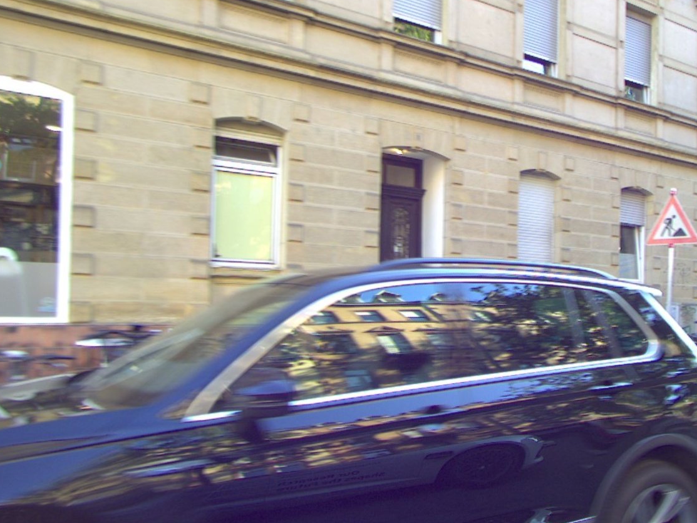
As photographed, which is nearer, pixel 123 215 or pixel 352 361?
pixel 352 361

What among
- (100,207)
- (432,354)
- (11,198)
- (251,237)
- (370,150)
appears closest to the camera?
(432,354)

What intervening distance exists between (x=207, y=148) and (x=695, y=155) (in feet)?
36.4

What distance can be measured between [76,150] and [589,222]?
30.7 ft

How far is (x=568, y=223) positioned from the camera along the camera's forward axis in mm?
12102

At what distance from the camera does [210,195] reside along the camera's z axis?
9.26 m

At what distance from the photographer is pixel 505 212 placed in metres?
11.3

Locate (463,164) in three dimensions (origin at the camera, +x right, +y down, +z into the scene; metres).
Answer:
(2.06, -1.66, 10.94)

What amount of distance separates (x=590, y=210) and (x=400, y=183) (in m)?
4.11

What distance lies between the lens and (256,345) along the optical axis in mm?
2386

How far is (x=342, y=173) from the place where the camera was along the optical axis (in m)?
9.90

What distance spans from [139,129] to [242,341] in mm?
7030

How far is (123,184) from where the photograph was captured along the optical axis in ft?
27.8

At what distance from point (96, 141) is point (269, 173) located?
240cm

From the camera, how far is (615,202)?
508 inches

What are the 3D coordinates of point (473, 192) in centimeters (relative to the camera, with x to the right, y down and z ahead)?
(228, -119, 1106)

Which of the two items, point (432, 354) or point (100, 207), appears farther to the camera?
point (100, 207)

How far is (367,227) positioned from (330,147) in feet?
4.41

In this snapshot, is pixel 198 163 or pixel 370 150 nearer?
pixel 198 163

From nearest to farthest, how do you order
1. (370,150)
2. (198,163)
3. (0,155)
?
(198,163)
(370,150)
(0,155)

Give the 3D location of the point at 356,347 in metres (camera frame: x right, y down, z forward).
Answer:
(0.05, 0.48, 3.59)

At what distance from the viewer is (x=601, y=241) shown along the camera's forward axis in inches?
495

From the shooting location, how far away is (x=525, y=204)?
11.9 meters
